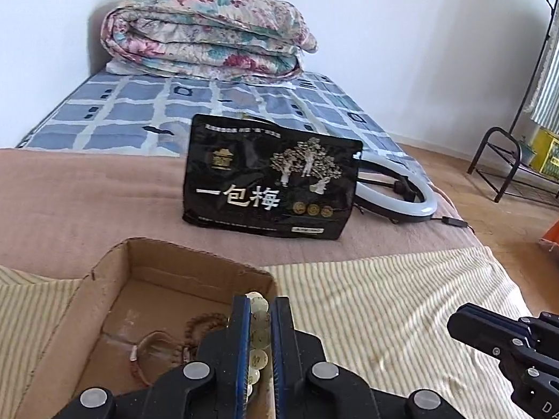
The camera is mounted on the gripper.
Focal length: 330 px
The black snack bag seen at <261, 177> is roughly 14.9 cm across.
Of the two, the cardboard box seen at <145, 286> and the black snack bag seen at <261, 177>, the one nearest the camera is the cardboard box.
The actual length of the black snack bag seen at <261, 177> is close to 23.1 cm.
